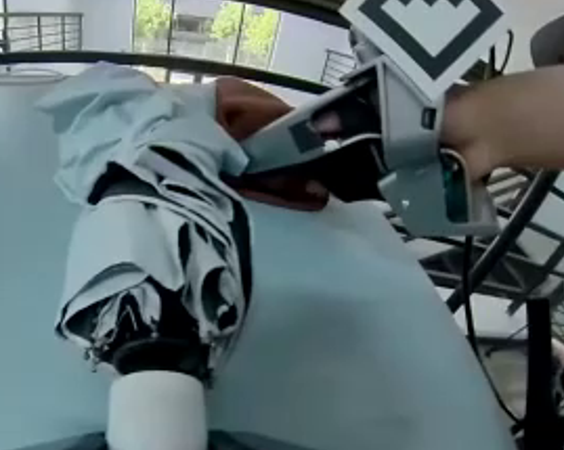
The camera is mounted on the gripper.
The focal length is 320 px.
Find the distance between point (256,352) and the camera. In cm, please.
14.2

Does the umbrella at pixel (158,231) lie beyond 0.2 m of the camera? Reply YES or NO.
NO

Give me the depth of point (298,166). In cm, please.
22.9

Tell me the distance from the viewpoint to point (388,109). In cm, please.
17.5

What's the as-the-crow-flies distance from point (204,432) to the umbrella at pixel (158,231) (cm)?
6.9

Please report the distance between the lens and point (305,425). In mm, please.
121

